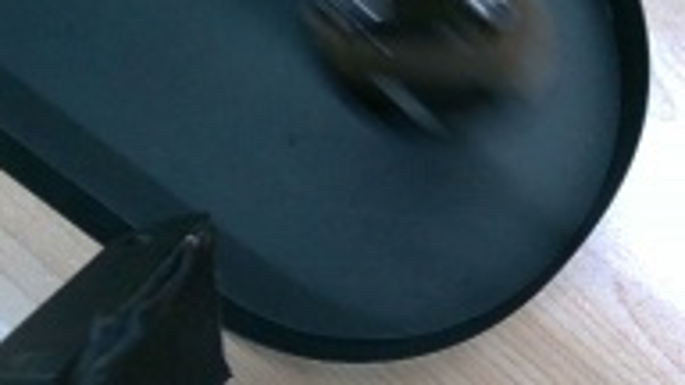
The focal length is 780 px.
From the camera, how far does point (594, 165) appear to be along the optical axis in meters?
0.221

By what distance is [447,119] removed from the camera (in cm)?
22.9

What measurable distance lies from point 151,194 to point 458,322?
0.100 meters

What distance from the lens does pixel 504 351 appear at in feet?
0.729

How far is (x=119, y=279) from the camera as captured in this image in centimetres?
8.2

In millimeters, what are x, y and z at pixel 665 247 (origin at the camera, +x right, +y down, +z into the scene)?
(95, 16, 216)

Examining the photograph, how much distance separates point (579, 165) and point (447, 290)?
54mm

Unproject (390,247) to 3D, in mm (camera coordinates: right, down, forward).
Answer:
(15, 16, 230)

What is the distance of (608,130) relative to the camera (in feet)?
0.726

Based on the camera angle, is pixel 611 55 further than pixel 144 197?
No

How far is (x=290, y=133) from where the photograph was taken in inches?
9.35

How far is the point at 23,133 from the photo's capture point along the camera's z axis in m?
0.252

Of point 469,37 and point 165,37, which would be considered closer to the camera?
point 469,37

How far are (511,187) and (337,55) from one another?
2.58 inches

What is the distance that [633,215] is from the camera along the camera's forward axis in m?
0.219

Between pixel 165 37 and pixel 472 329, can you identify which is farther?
pixel 165 37

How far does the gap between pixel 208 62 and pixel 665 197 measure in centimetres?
14.3

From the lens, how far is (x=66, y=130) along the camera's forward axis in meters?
0.250

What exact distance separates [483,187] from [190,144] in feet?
0.292

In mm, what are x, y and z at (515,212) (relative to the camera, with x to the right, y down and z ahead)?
(51, 6, 224)

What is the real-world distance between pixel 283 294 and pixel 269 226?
2.1cm
